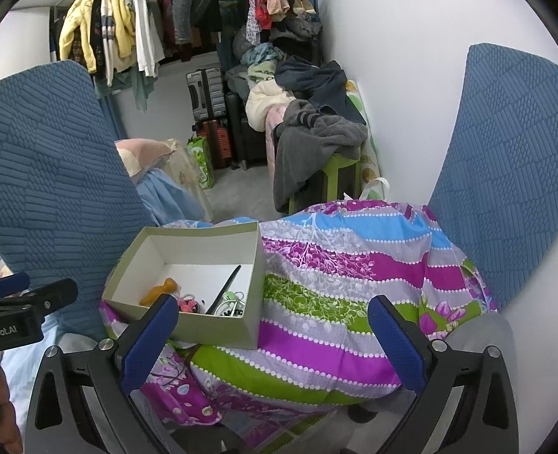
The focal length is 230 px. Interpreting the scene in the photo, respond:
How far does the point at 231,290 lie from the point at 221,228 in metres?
0.12

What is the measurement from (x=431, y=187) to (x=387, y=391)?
586 millimetres

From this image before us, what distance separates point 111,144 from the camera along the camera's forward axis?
356mm

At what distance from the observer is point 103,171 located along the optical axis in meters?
0.34

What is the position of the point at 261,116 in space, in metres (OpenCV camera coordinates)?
(-0.095, -0.635, 1.193)

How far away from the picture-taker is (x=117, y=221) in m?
0.38

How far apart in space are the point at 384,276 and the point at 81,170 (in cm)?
58.6

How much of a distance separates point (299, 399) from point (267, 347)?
3.86 inches

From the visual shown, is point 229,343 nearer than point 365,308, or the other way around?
point 229,343

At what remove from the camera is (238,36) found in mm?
1223

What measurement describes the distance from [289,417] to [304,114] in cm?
103.0

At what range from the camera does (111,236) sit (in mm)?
354

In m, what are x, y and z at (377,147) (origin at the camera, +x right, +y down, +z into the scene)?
(0.445, -0.358, 0.917)

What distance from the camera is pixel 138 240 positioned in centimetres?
37.4

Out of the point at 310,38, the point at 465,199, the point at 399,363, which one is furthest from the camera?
the point at 310,38

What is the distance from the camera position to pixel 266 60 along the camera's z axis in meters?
1.23

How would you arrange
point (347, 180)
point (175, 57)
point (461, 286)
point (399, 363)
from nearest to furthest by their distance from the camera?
1. point (399, 363)
2. point (461, 286)
3. point (347, 180)
4. point (175, 57)

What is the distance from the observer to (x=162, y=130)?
77.66 inches

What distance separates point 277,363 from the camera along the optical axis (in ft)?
0.93

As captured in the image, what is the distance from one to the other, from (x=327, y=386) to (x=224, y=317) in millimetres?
177

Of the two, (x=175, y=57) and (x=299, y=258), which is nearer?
(x=299, y=258)

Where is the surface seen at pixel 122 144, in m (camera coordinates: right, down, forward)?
(-0.419, -0.224, 0.479)

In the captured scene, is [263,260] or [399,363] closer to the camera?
[399,363]
